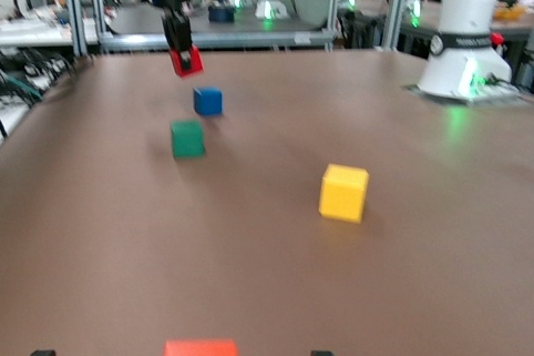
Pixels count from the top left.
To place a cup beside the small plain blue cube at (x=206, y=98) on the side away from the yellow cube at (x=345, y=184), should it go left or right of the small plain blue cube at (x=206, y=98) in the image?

left

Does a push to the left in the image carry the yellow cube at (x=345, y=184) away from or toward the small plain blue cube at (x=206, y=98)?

toward

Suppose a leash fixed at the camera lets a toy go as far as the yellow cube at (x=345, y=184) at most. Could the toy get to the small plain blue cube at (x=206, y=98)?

no

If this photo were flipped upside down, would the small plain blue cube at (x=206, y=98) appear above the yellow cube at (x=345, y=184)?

no

